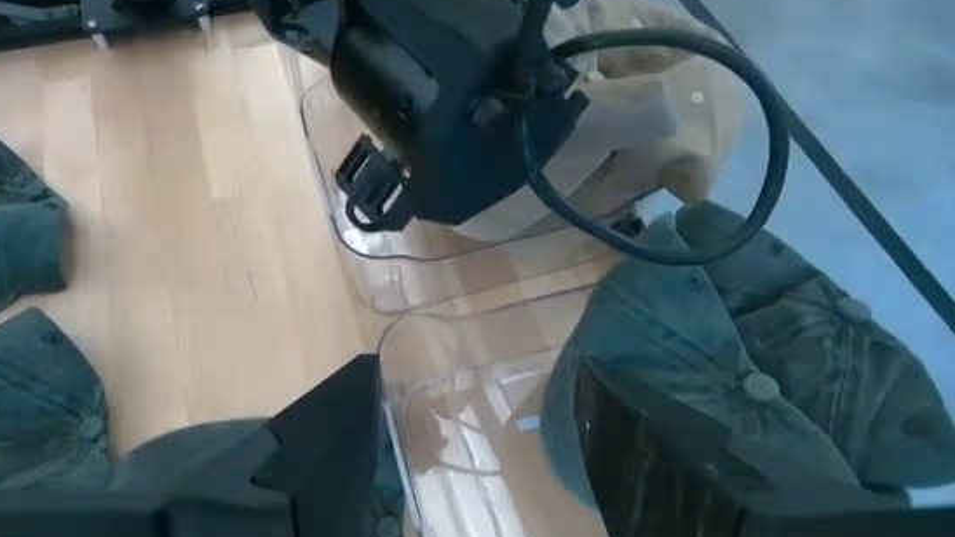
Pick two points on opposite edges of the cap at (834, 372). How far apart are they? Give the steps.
Real span ≈ 6.0 cm
Opposite edges: (797, 406), (883, 330)
Apparent span = √((883 - 797)² + (406 - 330)²) = 115 px
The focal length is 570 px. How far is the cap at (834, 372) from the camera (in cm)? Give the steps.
Distance from the camera = focal length · real span / apparent span = 570 · 6.0 / 115 = 29.7 cm
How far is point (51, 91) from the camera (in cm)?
57.1
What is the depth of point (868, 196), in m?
1.652
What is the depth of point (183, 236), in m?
0.497
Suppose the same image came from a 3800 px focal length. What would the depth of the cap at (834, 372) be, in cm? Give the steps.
Distance from the camera = focal length · real span / apparent span = 3800 · 6.0 / 115 = 198.3 cm
